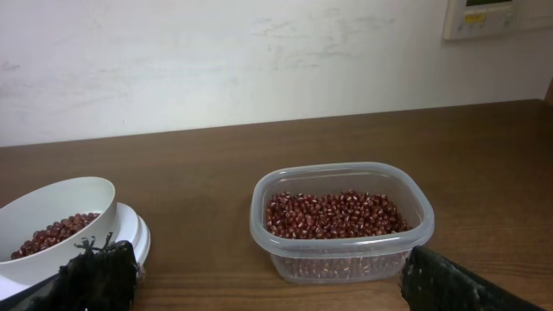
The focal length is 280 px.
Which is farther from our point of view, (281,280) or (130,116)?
(130,116)

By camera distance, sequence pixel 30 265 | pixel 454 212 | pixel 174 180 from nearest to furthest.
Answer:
1. pixel 30 265
2. pixel 454 212
3. pixel 174 180

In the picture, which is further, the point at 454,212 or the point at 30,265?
the point at 454,212

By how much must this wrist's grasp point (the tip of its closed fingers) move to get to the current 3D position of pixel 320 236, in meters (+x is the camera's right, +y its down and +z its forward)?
(0.043, 0.041, 0.169)

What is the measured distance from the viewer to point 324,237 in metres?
0.26

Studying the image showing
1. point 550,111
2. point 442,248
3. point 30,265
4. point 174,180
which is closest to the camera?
point 30,265

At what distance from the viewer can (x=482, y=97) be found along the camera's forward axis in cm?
60.5

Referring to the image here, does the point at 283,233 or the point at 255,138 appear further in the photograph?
the point at 255,138

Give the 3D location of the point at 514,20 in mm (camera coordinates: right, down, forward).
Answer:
(451, -253, 522)

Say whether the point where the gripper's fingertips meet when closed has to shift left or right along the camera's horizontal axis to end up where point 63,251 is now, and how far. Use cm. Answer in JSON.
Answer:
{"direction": "left", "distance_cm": 17.9}

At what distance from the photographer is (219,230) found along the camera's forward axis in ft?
1.15

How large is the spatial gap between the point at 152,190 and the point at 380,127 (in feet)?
1.42

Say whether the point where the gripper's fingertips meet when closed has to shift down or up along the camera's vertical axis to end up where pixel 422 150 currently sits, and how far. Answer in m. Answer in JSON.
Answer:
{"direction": "up", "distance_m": 0.042}

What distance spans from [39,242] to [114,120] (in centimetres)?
40.2

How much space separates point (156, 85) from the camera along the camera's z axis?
0.59 m

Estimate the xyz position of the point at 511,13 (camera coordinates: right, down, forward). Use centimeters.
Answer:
(44.0, -26.3, 51.6)

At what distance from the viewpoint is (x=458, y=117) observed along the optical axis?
56.1 cm

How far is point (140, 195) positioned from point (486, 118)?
649 mm

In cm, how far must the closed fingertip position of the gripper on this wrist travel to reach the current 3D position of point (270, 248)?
13.9

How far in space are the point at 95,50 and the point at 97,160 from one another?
0.22 meters

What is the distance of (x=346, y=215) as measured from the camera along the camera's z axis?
0.939ft

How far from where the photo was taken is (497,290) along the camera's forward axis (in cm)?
6.3

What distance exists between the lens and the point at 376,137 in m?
0.52

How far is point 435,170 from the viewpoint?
0.41 meters

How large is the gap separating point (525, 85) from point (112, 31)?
857 mm

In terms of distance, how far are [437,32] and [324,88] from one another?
0.24 metres

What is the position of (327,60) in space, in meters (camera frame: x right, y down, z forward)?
(0.109, -0.191, 0.567)
